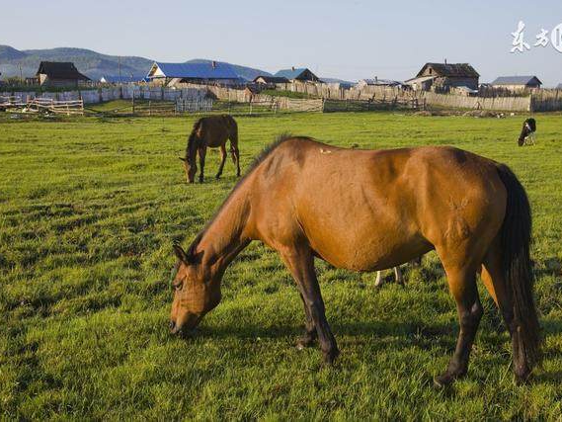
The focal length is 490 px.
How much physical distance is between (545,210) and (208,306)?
8.83m

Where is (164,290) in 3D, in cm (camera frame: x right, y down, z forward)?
(-157, 107, 664)

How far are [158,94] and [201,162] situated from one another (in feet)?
167

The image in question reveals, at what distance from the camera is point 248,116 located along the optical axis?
4532cm

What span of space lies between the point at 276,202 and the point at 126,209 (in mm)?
6854

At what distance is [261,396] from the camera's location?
161 inches

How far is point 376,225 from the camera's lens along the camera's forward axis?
4.30 m

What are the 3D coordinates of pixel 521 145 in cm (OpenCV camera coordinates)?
(1124, -305, 2264)

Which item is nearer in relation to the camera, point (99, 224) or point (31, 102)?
point (99, 224)

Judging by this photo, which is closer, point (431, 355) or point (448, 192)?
point (448, 192)

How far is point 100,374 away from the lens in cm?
442

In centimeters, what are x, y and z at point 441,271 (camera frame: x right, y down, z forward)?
(240, 90, 727)

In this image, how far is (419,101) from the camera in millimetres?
61422

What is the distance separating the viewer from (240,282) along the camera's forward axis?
22.8 ft

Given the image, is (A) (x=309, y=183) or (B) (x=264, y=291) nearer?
(A) (x=309, y=183)

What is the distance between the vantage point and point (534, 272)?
23.1ft

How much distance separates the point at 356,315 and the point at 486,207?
2340mm

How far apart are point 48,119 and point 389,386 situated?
39.1 metres

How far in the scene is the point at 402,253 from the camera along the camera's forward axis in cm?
437

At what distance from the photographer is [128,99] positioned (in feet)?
192

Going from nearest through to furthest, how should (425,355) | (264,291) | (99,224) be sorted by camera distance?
(425,355) < (264,291) < (99,224)

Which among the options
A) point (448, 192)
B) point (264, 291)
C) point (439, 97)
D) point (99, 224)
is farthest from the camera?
point (439, 97)

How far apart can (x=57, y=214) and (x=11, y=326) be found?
519 cm
